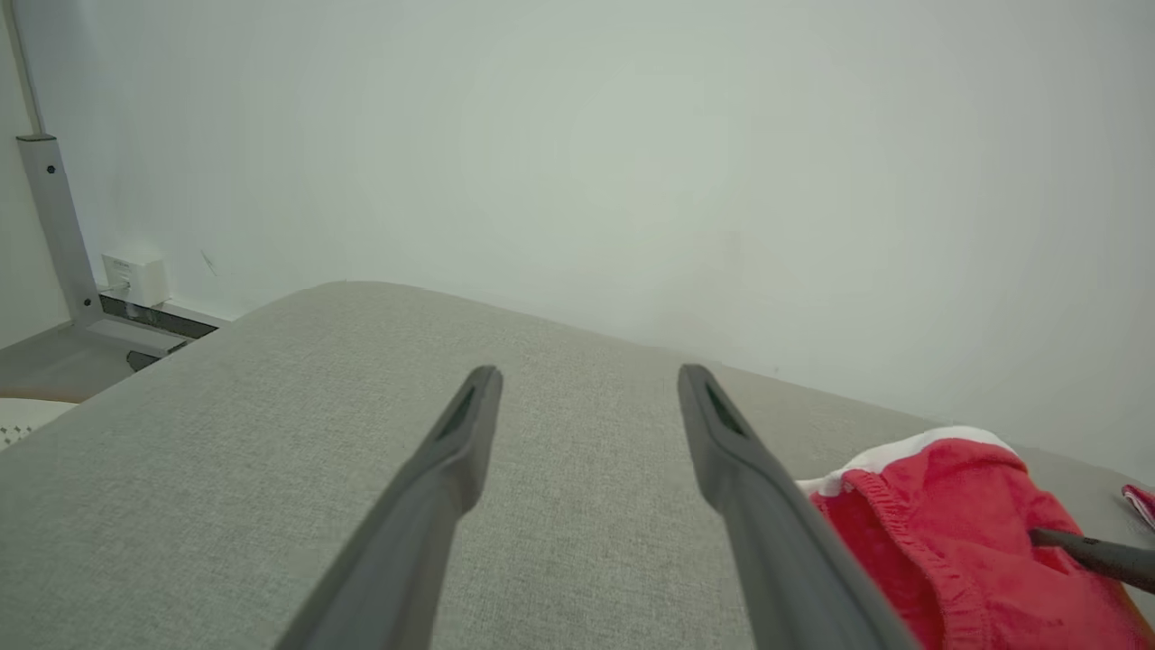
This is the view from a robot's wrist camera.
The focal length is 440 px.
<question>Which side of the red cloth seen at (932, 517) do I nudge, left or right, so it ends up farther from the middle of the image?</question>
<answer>left</answer>
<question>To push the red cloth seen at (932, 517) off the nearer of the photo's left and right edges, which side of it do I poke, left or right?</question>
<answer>left</answer>
